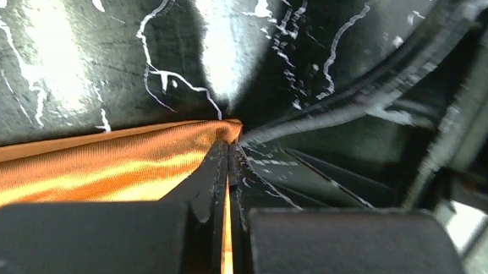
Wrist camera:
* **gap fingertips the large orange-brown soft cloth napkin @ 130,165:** 4.5 cm
